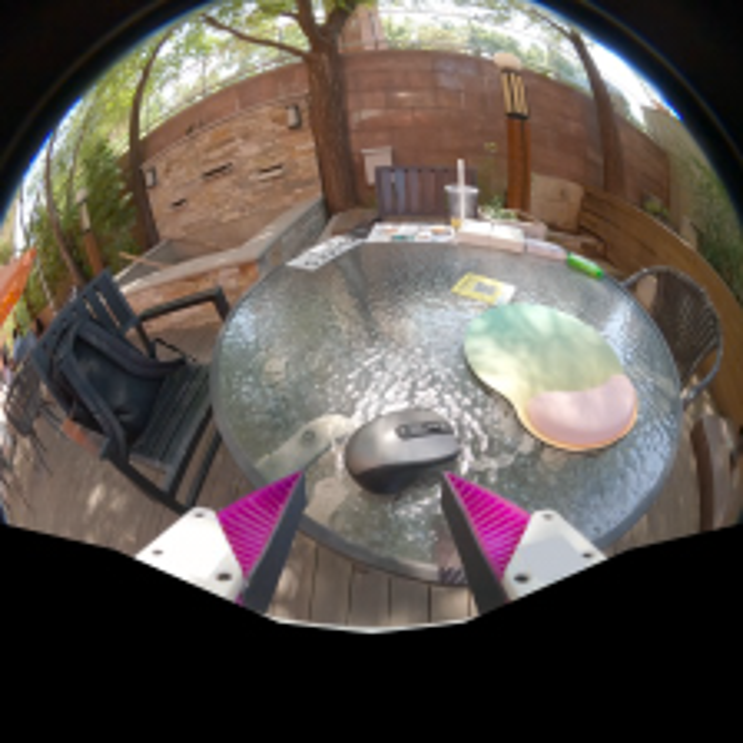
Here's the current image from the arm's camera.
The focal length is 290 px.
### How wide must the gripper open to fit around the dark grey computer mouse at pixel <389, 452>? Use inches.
2.0 in

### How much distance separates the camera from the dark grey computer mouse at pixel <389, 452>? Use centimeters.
20.7 cm

